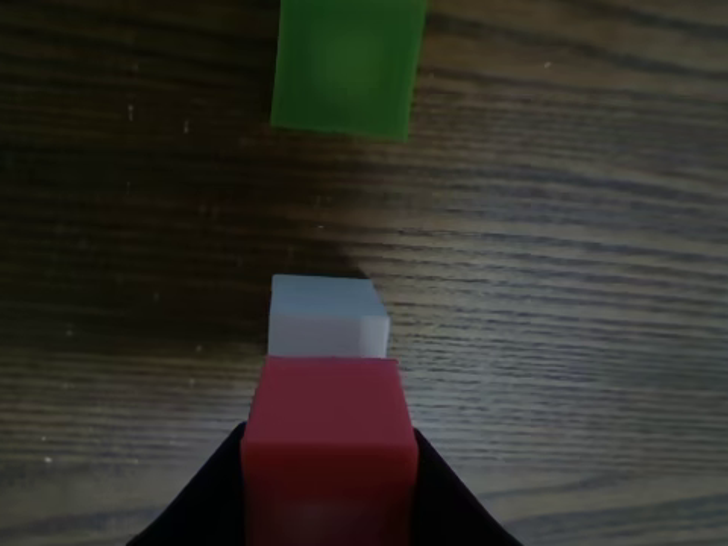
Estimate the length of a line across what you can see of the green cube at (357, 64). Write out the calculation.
Real size ≈ 2.5 cm
Edges: (278, 58), (416, 70)
Size in the image = √((416 - 278)² + (70 - 58)²) = 139 px
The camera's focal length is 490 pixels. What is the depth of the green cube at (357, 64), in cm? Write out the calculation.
Distance from the camera = focal length · real size / size in the image = 490 · 2.5 / 139 = 8.8 cm
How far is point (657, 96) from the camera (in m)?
0.122
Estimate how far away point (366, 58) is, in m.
0.089
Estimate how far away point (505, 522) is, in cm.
15.9
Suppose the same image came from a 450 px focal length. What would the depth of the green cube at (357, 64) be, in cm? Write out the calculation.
Distance from the camera = focal length · real size / size in the image = 450 · 2.5 / 139 = 8.1 cm
